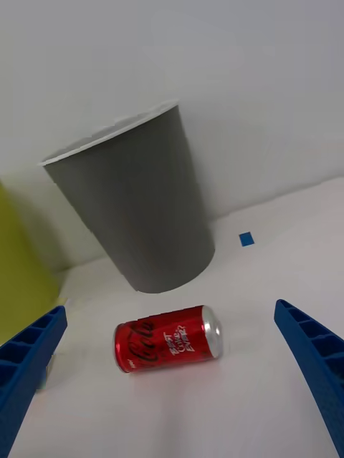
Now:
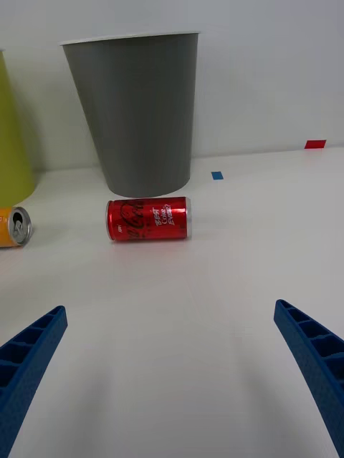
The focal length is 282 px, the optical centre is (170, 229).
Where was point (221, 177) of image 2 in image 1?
[251, 241]
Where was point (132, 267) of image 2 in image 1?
[154, 416]
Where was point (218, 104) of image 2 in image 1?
[227, 156]
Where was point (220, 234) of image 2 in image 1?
[258, 341]
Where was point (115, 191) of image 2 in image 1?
[134, 287]
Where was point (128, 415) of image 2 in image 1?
out of view
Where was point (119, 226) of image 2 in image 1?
[130, 361]
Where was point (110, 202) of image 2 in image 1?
[117, 327]
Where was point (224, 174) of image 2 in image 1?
[254, 236]
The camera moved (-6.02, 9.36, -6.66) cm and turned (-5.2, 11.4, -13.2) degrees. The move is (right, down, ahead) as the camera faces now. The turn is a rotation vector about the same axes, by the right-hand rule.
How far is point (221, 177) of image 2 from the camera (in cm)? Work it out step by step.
In image 1: (251, 241)
Lens distortion: small
Corrected for the turn = (251, 241) rotated by (5.2, -11.4, 13.2) degrees = (191, 227)
Parallax in y = 227 - 177 = 50 px
Pixels from centre = 227 - 229 = -2 px
Depth = (focal length * move down - pixels from centre * move ahead) / parallax = (282 * 9.36 - (-2) * (-6.66)) / 50 = (2639.52 - 13.32) / 50 = 2626.2 / 50 = 52.5 cm
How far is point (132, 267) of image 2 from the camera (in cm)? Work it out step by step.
In image 1: (154, 416)
Lens distortion: small
Corrected for the turn = (154, 416) rotated by (5.2, -11.4, 13.2) degrees = (59, 374)
Parallax in y = 374 - 267 = 107 px
Pixels from centre = 374 - 229 = 145 px
Depth = (focal length * move down - pixels from centre * move ahead) / parallax = (282 * 9.36 - 145 * (-6.66)) / 107 = (2639.52 - (-965.7)) / 107 = 3605.22 / 107 = 33.7 cm
